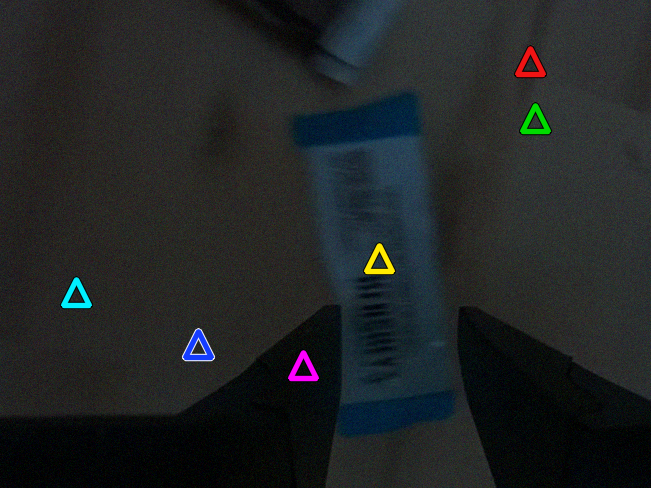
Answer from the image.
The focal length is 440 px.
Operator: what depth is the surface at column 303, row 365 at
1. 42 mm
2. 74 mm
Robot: 2
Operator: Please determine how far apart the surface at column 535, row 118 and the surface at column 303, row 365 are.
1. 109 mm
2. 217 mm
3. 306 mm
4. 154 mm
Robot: 1
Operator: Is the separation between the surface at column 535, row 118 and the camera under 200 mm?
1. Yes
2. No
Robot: 1
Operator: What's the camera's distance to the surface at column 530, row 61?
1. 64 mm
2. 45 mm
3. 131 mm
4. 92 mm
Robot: 3
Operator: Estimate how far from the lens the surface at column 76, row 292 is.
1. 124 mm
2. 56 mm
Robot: 1
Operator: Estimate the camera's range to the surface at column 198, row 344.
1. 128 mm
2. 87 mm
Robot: 1
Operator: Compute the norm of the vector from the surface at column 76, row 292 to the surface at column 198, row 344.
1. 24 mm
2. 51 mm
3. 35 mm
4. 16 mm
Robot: 3
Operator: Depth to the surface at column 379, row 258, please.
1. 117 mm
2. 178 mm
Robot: 1
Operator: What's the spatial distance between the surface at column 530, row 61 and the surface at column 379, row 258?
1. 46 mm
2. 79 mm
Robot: 2
